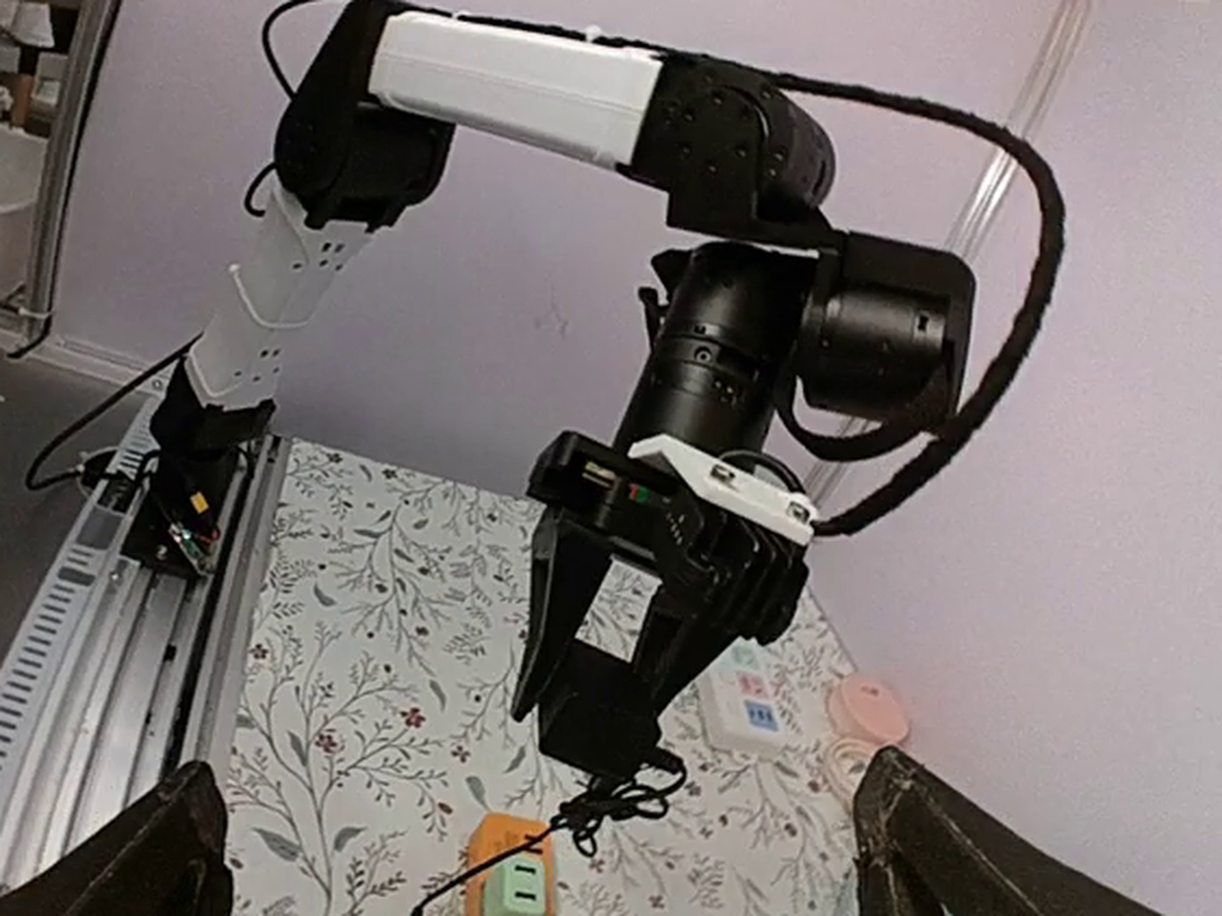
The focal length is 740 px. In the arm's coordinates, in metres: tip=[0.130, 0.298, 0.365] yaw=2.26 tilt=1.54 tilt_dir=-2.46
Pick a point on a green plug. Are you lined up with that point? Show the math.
Green plug: at (515, 891)
Going straight down, the gripper lands: below the image
Gap right in the image ≈ 0.096 m
Gap up in the image ≈ 0.146 m
Image right, in the arm's axes = (cos(yaw), sin(yaw)) = (cos(2.26), sin(2.26)) = (-0.636, 0.772)
Image up, in the arm's axes = (-sin(yaw), cos(yaw)) = (-0.772, -0.636)
Move = gap right × image right + gap up × image up = 0.096 × (-0.636, 0.772) + 0.146 × (-0.772, -0.636) = (-0.174, -0.019) m
Goal = tip + move = (0.130, 0.298) + (-0.174, -0.019) = (-0.044, 0.279) m
Length of the move = √((-0.174)² + (-0.019)²) = 0.175 m
Lined up (within 0.02 m)? 0.175 ≥ 0.02, so no
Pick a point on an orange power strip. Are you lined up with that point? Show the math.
Orange power strip: at (500, 832)
Going straight down, the gripper lands: below the image
Gap right in the image ≈ 0.099 m
Gap up in the image ≈ 0.215 m
Image right, in the arm's axes = (cos(yaw), sin(yaw)) = (cos(2.26), sin(2.26)) = (-0.636, 0.772)
Image up, in the arm's axes = (-sin(yaw), cos(yaw)) = (-0.772, -0.636)
Move = gap right × image right + gap up × image up = 0.099 × (-0.636, 0.772) + 0.215 × (-0.772, -0.636) = (-0.229, -0.060) m
Goal = tip + move = (0.130, 0.298) + (-0.229, -0.060) = (-0.099, 0.238) m
Length of the move = √((-0.229)² + (-0.060)²) = 0.237 m
Lined up (within 0.02 m)? 0.237 ≥ 0.02, so no
